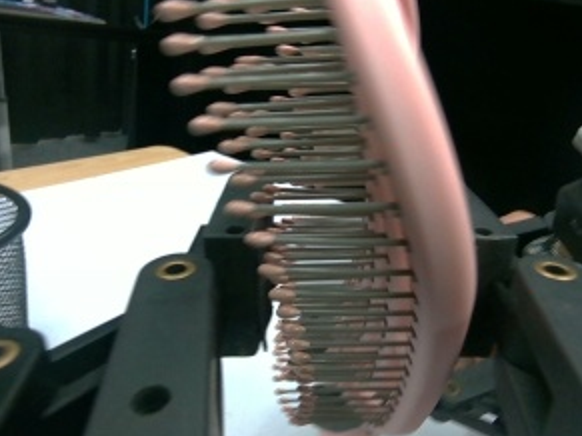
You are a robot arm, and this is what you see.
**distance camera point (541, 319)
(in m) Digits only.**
0.064

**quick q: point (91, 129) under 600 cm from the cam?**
Yes

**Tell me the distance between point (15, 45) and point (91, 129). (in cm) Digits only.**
53.8

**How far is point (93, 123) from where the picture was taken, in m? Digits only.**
2.394

